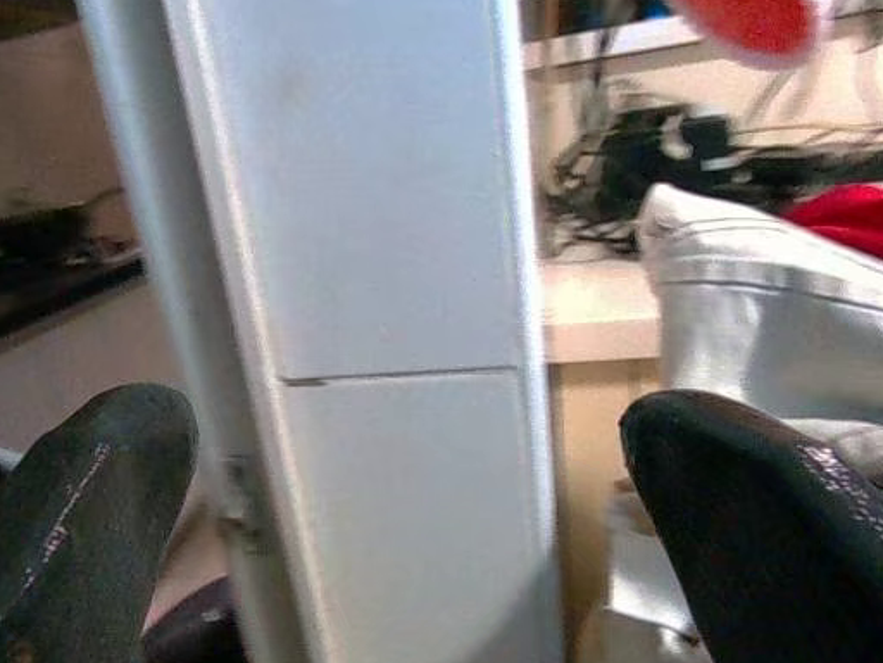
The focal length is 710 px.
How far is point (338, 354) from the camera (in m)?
0.33
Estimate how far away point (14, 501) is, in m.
0.07
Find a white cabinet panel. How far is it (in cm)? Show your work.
Position in the image: (354, 195)
Edge pixels: (181, 360), (542, 332)
Apparent size = sqrt((542 - 181)^2 + (360 - 332)^2) = 362 px
Physical size: about 16.9 cm
Depth = focal length * physical size / apparent size = 710 * 16.9 / 362 = 33.1 cm
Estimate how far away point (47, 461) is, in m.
0.07
